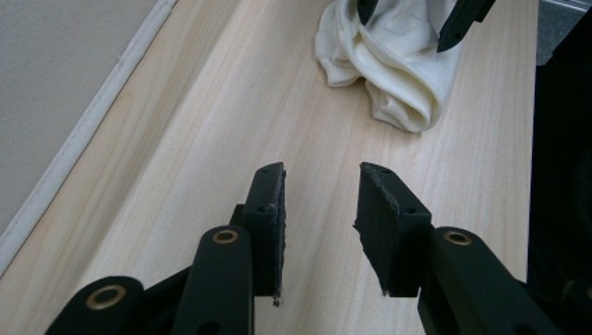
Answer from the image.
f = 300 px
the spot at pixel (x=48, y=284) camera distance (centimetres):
14.2
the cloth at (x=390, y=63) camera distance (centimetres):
16.0
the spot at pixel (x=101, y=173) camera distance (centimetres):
16.1
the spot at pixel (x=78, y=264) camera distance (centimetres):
14.6
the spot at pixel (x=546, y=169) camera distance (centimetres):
26.6
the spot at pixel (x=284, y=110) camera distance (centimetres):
17.9
